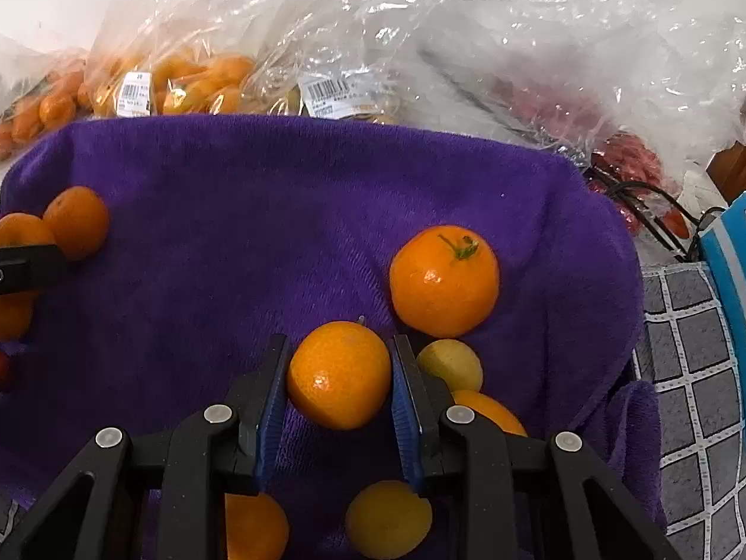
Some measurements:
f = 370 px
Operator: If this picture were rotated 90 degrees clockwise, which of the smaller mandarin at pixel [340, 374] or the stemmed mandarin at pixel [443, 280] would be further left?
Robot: the smaller mandarin
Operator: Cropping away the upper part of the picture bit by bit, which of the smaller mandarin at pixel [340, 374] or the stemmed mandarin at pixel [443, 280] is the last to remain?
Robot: the smaller mandarin
